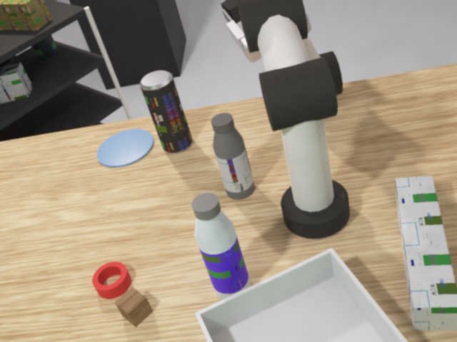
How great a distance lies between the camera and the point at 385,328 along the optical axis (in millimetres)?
564

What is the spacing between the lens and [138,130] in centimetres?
100.2

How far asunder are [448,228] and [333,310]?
0.186 m

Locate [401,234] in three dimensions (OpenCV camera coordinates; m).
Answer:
(0.209, 0.076, 0.668)

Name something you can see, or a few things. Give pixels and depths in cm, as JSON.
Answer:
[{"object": "can", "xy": [166, 111], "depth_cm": 87.2}, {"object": "cube", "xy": [133, 306], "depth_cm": 66.2}]

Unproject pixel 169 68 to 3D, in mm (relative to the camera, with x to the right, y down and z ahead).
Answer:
(-276, -480, 2596)

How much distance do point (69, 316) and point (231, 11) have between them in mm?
622

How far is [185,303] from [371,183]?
30.7 cm

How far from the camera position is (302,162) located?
0.658m

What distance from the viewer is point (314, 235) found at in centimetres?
71.1

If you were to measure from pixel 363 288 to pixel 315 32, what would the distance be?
2.250 metres

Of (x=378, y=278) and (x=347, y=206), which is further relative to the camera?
(x=347, y=206)

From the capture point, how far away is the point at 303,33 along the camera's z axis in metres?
0.676

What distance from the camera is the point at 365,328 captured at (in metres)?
0.603

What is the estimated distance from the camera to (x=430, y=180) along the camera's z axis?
0.697 m

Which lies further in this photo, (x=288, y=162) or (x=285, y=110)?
(x=288, y=162)

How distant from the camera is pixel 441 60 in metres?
2.259

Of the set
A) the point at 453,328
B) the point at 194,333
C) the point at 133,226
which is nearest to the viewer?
the point at 453,328
